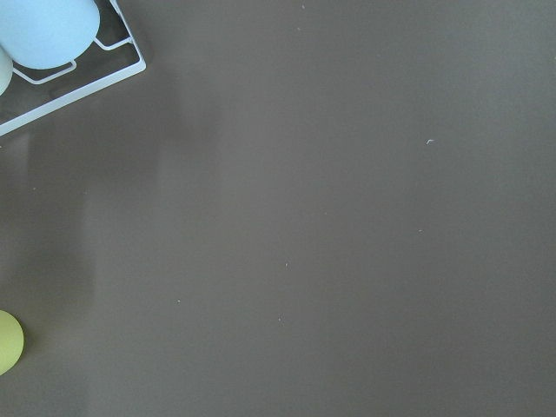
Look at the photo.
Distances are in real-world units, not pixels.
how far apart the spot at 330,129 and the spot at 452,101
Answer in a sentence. The distance is about 0.120 meters.
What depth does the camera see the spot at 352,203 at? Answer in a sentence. That's 0.372 meters.
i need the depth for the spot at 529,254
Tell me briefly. Approximately 0.368 meters.
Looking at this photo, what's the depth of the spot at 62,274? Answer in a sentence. It's roughly 0.361 meters from the lens.
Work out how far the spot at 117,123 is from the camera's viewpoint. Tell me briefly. 0.378 meters, roughly.
